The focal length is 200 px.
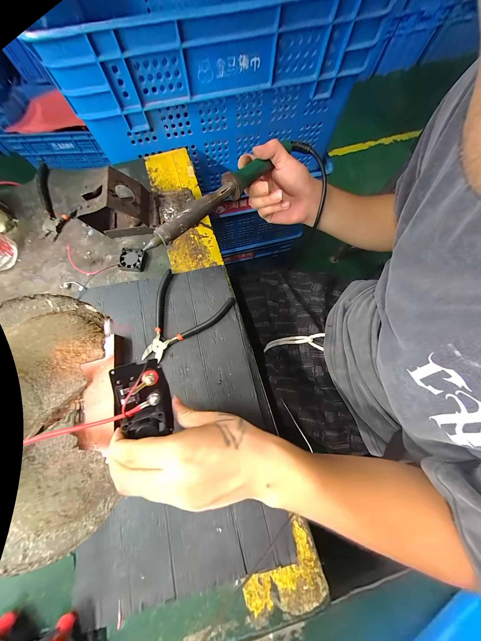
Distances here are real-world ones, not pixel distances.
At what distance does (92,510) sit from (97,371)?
15.6 cm

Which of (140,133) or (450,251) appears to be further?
(140,133)

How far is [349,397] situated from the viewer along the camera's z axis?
1.143ft

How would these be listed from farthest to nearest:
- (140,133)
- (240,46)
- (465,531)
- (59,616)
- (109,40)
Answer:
(140,133), (240,46), (109,40), (59,616), (465,531)

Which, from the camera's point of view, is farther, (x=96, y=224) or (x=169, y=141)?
(x=169, y=141)

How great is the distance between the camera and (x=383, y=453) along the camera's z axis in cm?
34.0

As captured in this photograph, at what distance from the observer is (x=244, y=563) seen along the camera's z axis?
9.44 inches

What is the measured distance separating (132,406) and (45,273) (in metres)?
0.316

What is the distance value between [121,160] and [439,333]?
63.5 centimetres

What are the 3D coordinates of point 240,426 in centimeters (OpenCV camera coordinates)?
(0.0, 10.4, 19.8)

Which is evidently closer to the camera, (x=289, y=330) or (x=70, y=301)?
(x=70, y=301)

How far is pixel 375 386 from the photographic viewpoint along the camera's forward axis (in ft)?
1.046

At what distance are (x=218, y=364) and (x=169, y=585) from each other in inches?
10.06

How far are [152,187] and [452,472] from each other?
586mm

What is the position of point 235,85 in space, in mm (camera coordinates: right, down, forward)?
(-9, -428, 368)

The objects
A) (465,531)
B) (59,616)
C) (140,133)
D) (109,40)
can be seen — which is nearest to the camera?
(465,531)

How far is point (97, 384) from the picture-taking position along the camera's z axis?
0.279 metres

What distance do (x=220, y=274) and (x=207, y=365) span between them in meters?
0.153

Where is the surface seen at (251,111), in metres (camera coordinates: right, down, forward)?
(0.022, -0.427, 0.413)

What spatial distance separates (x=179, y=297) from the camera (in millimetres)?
336

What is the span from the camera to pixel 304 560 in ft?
0.797

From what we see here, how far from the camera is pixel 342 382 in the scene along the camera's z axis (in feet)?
1.151

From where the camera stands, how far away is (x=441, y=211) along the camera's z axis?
203 millimetres
